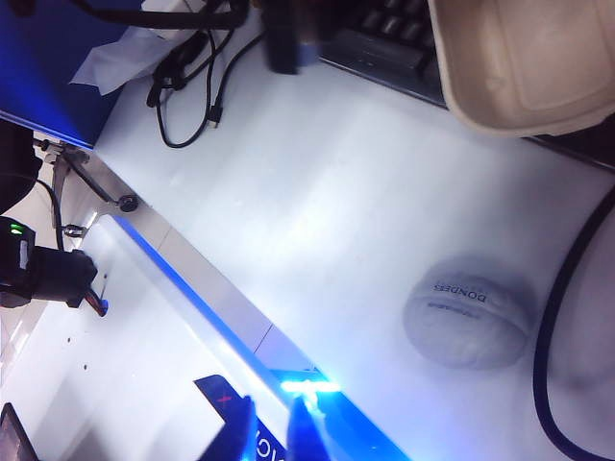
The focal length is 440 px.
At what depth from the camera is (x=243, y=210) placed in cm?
43.0

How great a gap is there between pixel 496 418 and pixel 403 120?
0.738 ft

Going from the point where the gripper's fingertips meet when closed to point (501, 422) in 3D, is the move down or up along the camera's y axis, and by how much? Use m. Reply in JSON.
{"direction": "down", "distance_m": 0.084}

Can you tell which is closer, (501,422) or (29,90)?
(501,422)

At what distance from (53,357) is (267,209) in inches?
14.58

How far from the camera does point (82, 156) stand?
220.3 cm

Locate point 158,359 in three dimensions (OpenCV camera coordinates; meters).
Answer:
(-0.160, 0.135, 0.452)

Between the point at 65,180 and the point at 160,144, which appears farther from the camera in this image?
the point at 65,180

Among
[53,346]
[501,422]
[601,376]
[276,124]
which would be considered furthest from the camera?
[53,346]

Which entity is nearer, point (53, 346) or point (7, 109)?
point (7, 109)

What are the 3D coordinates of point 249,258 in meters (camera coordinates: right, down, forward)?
(-0.060, 0.028, 0.414)

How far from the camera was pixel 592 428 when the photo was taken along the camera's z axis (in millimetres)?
249

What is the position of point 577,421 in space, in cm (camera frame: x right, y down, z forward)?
(15.3, 11.2, 25.4)

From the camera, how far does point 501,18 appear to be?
0.890 feet

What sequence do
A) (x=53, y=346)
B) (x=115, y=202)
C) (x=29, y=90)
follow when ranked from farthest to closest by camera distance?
(x=115, y=202) > (x=53, y=346) > (x=29, y=90)

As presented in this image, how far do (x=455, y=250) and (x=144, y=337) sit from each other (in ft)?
1.114

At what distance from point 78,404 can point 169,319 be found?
0.176 m

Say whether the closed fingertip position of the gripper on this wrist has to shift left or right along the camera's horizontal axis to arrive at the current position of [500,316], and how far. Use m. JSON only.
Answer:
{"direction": "right", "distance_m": 0.115}

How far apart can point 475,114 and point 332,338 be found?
0.196m

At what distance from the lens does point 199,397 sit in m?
0.409

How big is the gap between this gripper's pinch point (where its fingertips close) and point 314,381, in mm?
269

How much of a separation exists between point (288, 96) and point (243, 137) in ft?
0.210

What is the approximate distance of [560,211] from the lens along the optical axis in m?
0.279

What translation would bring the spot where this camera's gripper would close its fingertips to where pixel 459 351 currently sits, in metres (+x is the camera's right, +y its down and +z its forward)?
(0.094, 0.033, 0.157)

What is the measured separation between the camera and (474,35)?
10.92 inches

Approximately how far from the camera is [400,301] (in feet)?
1.068

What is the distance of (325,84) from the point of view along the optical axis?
40.4 centimetres
